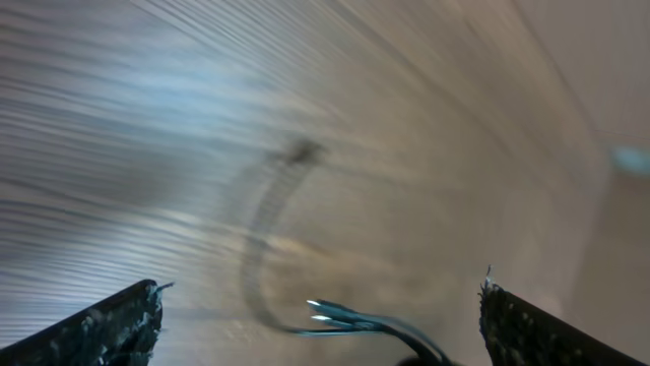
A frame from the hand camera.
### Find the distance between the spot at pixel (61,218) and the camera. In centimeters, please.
Somewhere near 20.2 cm.

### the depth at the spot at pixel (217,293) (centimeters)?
Its depth is about 27.4 cm.

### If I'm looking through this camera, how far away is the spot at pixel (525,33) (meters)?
Its depth is about 0.467 m.

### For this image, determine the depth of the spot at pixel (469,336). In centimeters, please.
Somewhere near 55.6 cm.

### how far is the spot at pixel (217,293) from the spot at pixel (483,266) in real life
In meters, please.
My estimate is 0.435 m.

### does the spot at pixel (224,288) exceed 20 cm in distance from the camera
yes

